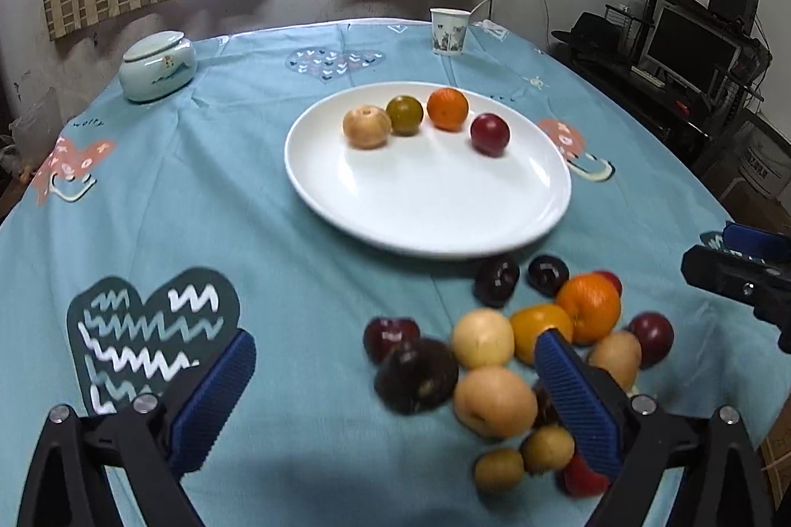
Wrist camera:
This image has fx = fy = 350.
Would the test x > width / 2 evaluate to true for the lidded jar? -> no
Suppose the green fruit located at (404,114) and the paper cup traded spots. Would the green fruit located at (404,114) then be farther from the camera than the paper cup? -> yes
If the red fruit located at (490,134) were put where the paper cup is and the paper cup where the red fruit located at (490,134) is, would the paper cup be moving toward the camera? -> yes
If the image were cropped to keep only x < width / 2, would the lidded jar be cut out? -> no
